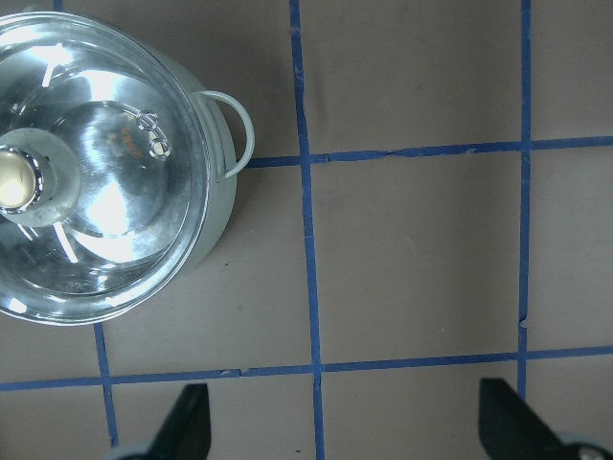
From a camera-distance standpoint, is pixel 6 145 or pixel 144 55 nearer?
pixel 6 145

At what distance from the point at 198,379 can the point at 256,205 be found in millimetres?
215

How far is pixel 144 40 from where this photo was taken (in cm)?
45.4

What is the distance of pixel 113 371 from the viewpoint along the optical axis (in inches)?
20.11

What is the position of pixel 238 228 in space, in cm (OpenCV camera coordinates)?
(-8.1, 0.2, 48.5)

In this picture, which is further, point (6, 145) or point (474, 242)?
point (474, 242)

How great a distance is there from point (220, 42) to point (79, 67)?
0.455 ft

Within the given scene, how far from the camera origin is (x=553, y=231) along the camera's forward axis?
19.15 inches

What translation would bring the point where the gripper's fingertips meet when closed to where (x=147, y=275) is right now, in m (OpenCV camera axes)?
(-0.146, -0.020, 0.204)

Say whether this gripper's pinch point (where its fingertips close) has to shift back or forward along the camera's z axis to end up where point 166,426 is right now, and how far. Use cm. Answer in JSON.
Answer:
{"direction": "back", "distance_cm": 4.2}

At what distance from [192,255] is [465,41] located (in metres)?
0.35

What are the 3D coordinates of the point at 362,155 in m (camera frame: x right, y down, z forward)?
(0.054, -0.076, 0.473)

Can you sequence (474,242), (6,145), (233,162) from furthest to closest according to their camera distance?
(474,242)
(233,162)
(6,145)

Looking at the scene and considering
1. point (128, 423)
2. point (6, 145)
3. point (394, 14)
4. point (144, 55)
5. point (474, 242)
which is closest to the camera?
point (6, 145)

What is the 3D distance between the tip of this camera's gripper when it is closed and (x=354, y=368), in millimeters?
368

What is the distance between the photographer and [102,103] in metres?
0.42

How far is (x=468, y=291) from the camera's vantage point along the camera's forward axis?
19.56 inches

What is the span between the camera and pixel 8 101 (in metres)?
0.39

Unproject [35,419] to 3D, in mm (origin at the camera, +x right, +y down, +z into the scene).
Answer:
(-327, 227, 520)

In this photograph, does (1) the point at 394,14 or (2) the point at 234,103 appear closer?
(2) the point at 234,103

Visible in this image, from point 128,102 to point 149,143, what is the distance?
4.1 cm

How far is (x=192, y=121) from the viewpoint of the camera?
1.114ft

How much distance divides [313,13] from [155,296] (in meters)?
0.35

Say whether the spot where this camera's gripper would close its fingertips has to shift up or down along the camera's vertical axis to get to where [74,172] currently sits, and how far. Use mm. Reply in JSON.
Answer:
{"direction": "up", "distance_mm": 98}

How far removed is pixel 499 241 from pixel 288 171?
244mm

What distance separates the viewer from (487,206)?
482 mm

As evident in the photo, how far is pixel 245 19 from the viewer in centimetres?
45.1
